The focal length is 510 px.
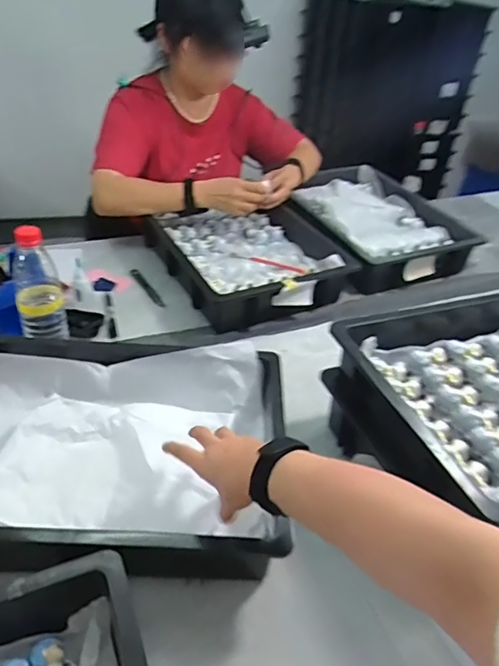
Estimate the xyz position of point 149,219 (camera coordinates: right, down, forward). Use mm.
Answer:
(-203, -229, 1037)

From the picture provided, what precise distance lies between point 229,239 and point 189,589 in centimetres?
74.9

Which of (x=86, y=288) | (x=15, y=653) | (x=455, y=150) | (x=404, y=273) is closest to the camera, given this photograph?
(x=15, y=653)

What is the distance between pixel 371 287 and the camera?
108.6 centimetres

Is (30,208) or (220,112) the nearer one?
(220,112)

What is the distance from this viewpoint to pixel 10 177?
6.919 feet

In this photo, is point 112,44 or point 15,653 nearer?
point 15,653

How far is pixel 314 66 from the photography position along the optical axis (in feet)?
6.906

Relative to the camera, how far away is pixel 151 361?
0.753 meters

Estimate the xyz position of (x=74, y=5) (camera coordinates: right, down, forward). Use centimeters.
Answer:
(-68.3, -127.7, 199.6)

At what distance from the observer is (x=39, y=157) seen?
6.851ft

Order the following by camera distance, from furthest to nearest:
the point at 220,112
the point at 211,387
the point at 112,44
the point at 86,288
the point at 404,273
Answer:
the point at 112,44, the point at 220,112, the point at 404,273, the point at 86,288, the point at 211,387

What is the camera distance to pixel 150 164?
1140mm

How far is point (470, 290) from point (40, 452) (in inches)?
35.66

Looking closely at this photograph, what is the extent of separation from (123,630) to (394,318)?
50.0cm

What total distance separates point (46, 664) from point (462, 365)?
58.2cm

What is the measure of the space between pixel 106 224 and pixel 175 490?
0.939 metres

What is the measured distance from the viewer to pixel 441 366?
2.225ft

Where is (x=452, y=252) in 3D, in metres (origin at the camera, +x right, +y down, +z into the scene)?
(0.428, -0.170, 1.079)

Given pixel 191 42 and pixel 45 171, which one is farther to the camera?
pixel 45 171

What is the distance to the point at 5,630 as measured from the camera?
0.485 m

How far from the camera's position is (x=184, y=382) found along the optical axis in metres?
0.750

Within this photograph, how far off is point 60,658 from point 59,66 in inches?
83.90
